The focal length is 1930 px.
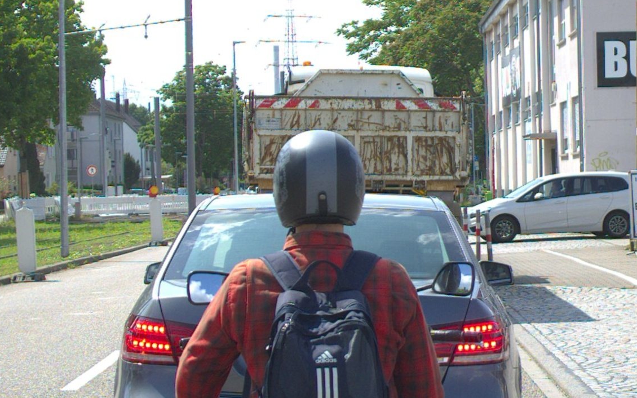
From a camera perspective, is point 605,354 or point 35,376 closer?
point 35,376

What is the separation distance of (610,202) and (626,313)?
25.4 meters

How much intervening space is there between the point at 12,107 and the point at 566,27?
24080mm

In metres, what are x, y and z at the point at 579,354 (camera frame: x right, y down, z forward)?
(2.23, 1.32, 16.43)

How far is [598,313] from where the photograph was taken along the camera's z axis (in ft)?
69.4

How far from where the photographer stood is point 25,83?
243 feet

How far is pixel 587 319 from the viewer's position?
20.5 meters

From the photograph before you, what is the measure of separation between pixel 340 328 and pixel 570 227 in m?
41.8

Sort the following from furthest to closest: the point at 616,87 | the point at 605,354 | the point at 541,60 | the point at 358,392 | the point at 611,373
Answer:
the point at 541,60
the point at 616,87
the point at 605,354
the point at 611,373
the point at 358,392

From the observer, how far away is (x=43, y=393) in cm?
1406

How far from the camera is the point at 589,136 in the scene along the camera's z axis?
2066 inches

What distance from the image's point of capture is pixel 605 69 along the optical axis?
49.3 meters

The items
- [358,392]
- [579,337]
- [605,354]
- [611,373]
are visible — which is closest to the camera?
[358,392]

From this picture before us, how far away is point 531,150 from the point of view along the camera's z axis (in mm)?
72090

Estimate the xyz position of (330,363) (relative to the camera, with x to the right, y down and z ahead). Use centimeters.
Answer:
(3, 39, 462)

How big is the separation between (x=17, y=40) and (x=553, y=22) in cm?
2198

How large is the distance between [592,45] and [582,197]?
674cm

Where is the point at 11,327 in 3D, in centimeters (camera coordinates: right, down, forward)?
(-324, 135, 2058)

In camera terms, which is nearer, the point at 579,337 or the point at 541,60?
the point at 579,337

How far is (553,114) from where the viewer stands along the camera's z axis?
209 feet

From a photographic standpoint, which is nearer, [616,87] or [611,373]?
[611,373]

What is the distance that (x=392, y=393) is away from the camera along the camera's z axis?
4.68m

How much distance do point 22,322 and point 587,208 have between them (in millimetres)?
26783
